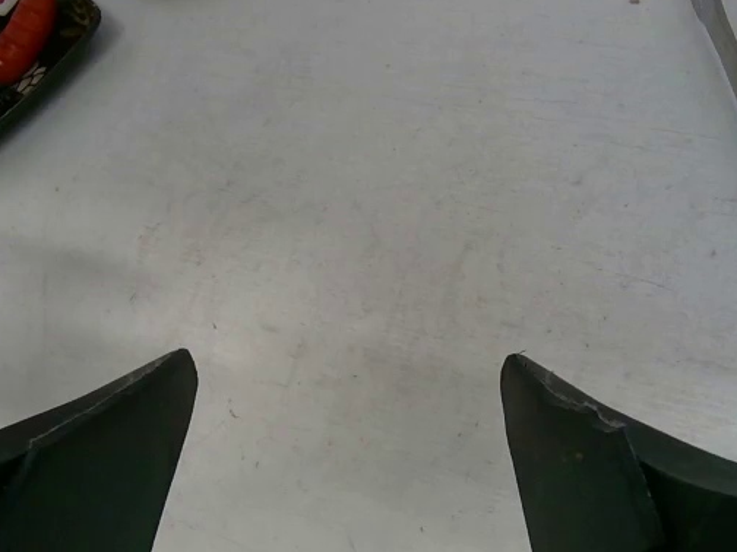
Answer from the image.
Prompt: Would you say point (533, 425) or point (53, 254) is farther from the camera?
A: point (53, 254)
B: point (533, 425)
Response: A

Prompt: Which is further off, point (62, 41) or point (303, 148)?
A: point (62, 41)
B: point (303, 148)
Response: A

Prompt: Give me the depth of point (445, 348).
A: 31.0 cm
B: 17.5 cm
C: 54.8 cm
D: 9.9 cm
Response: A

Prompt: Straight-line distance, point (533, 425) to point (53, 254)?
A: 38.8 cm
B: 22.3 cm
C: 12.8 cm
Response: A

